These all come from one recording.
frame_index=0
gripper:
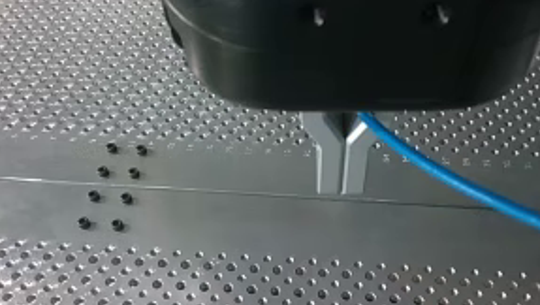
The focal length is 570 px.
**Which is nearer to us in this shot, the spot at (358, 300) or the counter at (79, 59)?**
spot at (358, 300)

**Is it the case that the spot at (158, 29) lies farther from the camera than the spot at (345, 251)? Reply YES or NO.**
YES

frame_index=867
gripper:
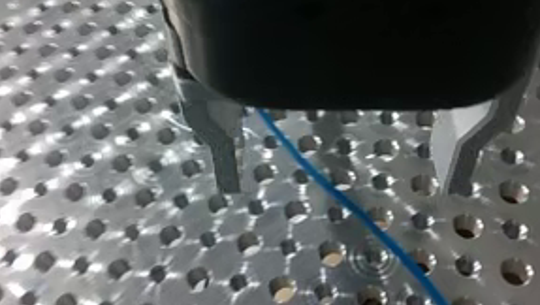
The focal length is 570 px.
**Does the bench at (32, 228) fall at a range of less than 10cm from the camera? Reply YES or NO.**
NO

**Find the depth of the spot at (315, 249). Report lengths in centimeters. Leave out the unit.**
19

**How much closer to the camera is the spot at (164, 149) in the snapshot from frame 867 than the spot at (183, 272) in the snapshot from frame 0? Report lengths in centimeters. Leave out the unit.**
27

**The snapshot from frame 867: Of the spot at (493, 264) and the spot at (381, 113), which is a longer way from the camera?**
spot at (381, 113)

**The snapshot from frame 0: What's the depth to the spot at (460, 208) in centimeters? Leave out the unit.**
53

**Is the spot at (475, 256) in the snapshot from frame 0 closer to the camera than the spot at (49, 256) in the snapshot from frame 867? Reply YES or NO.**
NO

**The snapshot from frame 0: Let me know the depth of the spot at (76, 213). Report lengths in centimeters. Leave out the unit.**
54

